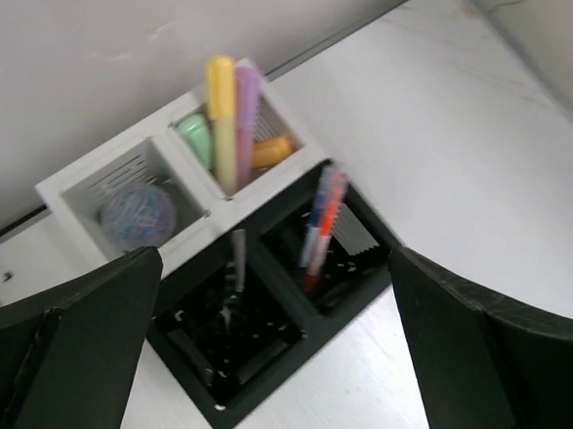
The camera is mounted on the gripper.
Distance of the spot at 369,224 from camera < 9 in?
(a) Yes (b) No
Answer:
(b)
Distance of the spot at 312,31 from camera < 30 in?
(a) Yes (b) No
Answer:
(a)
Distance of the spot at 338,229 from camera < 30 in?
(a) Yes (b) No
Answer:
(a)
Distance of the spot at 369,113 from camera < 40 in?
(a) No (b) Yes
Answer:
(b)
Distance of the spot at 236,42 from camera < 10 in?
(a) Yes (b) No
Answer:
(b)
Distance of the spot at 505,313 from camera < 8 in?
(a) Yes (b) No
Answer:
(a)
